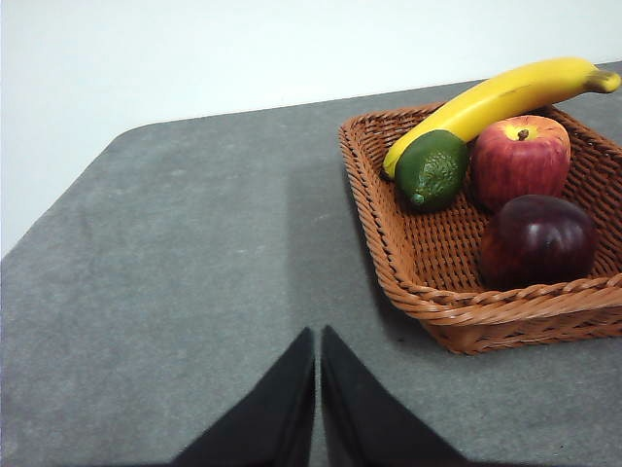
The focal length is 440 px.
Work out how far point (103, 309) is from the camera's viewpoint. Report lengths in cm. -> 32.7 centimetres, roughly.
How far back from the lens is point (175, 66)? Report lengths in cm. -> Depth: 65.9 centimetres.
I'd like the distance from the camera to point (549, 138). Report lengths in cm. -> About 31.3 centimetres from the camera.
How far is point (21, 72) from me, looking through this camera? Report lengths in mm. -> That's 648 millimetres.
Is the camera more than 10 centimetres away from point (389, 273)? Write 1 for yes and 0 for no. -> 1
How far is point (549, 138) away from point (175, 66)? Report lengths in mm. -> Estimated: 542 millimetres.
